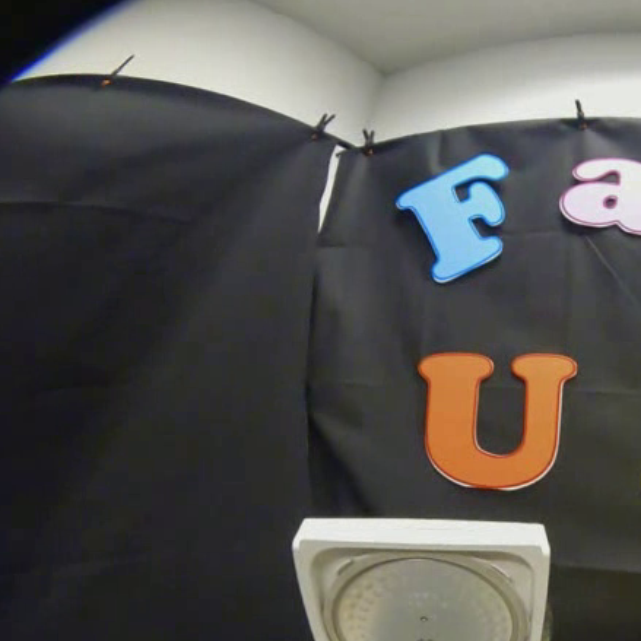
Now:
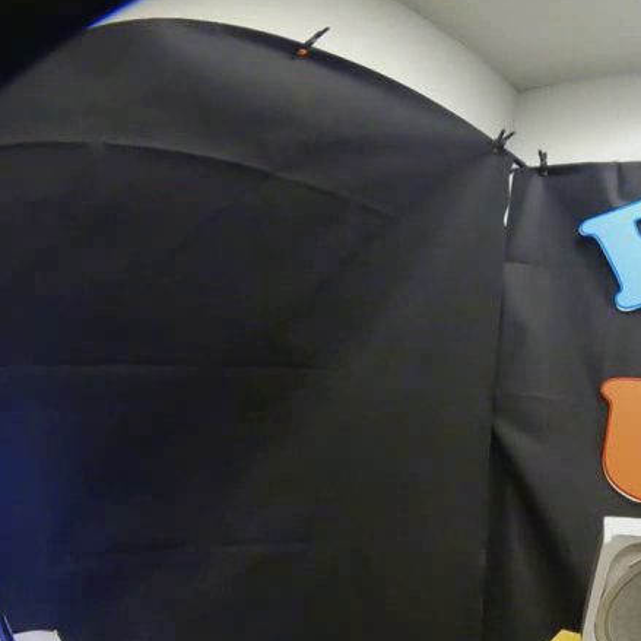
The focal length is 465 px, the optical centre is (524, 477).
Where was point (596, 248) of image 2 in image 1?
[413, 221]
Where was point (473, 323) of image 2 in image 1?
[283, 315]
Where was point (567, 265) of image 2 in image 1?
[385, 242]
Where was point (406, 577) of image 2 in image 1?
[239, 584]
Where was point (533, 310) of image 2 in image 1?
[348, 293]
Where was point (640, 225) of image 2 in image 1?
[459, 190]
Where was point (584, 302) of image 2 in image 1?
[402, 279]
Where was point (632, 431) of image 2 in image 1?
[453, 410]
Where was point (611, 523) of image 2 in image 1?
[308, 527]
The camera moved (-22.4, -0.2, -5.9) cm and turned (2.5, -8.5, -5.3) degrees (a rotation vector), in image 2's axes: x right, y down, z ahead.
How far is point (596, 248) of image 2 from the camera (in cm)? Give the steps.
Same point in image 1: (413, 221)
Lens distortion: too large to triangulate
Estimated depth ≈ 98.3 cm
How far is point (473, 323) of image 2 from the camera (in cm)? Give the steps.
Same point in image 1: (283, 315)
Lens distortion: too large to triangulate
Estimated depth ≈ 95.6 cm
